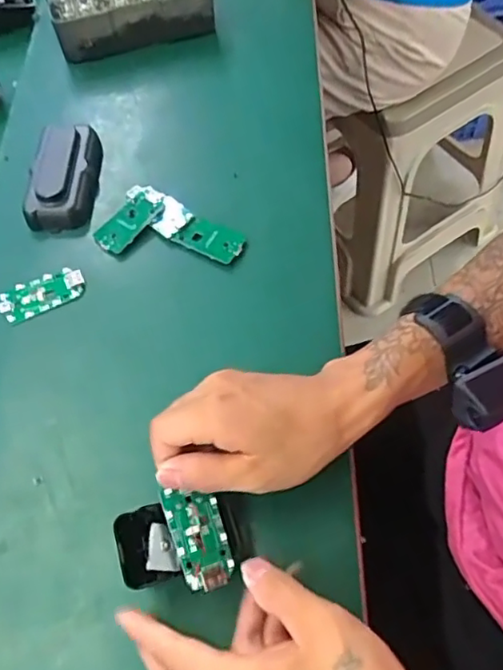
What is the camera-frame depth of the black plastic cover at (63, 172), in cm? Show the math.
Edge pixels: (78, 124), (52, 233)
Physical size parallel to the image plane ≈ 9.4 cm
Size in the image = √((78 − 52)² + (233 − 124)²) = 112 px
Focal length ≈ 580 px
Distance = focal length × physical size ÷ size in the image = 580 × 9.4 ÷ 112 = 48.7 cm
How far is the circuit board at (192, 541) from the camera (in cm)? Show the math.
Edge pixels: (179, 491), (209, 592)
Physical size parallel to the image plane ≈ 6.2 cm
Size in the image = √((209 − 179)² + (592 − 491)²) = 105 px
Distance = focal length × physical size ÷ size in the image = 580 × 6.2 ÷ 105 = 34.2 cm
